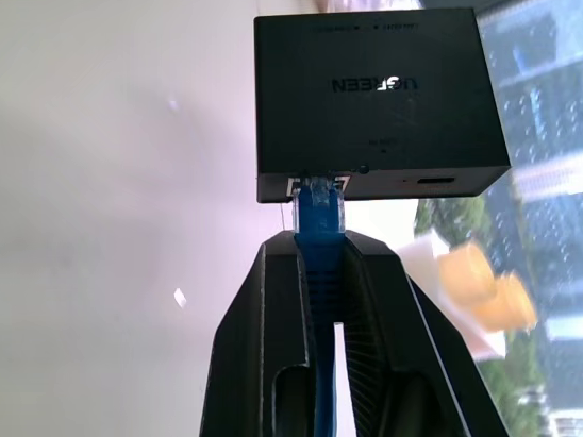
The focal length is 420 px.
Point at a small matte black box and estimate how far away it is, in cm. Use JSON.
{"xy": [376, 100], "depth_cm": 9.8}
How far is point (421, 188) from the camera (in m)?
0.101
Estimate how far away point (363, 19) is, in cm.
10.5
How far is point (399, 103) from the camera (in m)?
0.097
